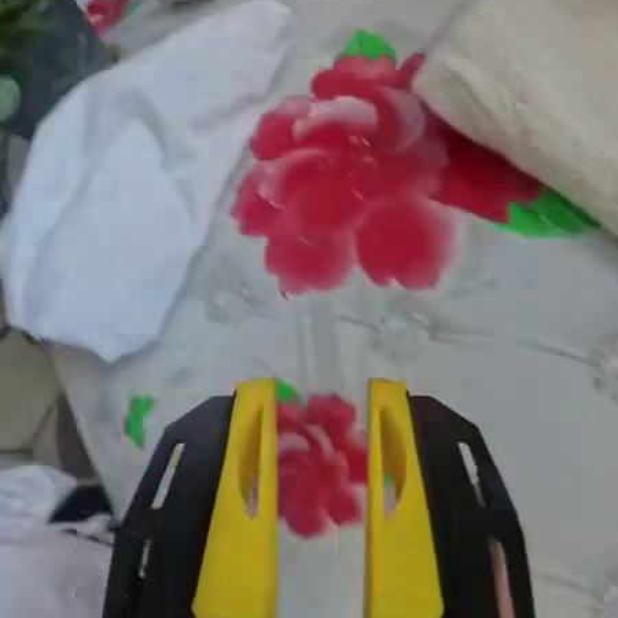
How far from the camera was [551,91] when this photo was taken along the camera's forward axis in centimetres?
13.9

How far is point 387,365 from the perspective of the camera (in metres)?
0.20

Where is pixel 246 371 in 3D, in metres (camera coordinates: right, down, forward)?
(-0.040, 0.039, 0.244)

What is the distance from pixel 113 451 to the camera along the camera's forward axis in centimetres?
25.6

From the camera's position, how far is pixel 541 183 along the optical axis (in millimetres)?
185

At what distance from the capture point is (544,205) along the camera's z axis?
0.614 ft

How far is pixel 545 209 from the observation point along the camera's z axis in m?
0.19

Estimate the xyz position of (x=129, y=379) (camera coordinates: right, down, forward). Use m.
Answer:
(-0.133, 0.048, 0.265)

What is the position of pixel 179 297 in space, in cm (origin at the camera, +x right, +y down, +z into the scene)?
(-9.2, -1.0, 26.9)

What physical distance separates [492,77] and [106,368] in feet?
1.03

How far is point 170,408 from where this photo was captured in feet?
0.80

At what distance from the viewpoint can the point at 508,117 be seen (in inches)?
6.20

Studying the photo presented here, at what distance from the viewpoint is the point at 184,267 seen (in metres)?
0.27
